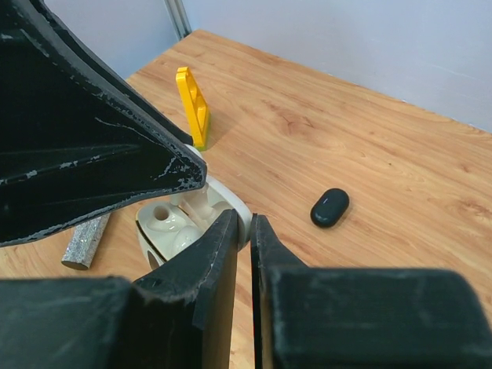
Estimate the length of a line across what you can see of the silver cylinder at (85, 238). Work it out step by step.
True span ≈ 4.0 cm
Edge pixels: (72, 233), (98, 244)
Span in pixels = √((98 - 72)² + (244 - 233)²) = 28 px
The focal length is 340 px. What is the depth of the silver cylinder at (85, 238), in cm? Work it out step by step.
Distance from the camera = focal length · true span / span in pixels = 340 · 4.0 / 28 = 48.6 cm
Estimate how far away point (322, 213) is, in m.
0.468
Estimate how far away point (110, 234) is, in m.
0.527
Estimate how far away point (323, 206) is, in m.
0.472
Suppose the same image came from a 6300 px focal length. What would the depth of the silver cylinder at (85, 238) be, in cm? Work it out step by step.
Distance from the camera = focal length · true span / span in pixels = 6300 · 4.0 / 28 = 900.0 cm
